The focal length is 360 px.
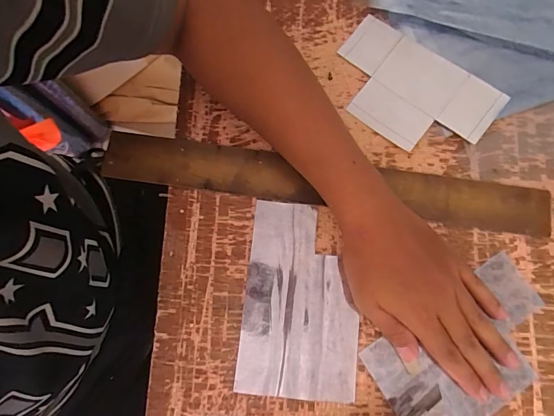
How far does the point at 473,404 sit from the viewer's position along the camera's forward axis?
314mm

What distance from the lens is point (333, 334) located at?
0.325 metres

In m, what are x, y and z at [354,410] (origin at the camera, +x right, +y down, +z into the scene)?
(0.067, 0.177, 0.314)

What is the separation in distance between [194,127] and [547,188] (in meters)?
0.358

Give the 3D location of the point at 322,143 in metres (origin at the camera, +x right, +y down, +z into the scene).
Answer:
(0.037, -0.052, 0.293)

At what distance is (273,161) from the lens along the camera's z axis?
35.7 cm

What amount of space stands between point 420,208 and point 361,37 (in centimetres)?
19.3

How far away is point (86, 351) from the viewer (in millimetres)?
405

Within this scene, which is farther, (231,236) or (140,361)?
(140,361)

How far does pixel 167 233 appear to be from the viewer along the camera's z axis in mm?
349

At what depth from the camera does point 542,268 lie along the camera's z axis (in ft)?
1.112

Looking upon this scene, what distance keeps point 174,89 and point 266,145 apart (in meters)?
0.995

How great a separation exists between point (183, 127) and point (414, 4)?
10.82 inches

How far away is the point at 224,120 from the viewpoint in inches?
14.66

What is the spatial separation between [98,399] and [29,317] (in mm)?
250

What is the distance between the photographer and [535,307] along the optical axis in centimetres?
33.2

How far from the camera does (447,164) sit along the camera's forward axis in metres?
0.360

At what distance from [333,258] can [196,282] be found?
0.430 feet

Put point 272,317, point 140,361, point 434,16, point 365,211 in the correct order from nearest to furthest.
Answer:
point 365,211, point 272,317, point 434,16, point 140,361

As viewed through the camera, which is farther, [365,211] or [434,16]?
[434,16]

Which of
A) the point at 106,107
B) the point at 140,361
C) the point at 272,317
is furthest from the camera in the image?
the point at 106,107

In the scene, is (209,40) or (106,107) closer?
(209,40)

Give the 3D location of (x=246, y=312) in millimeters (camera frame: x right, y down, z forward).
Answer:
(-28, 96, 332)
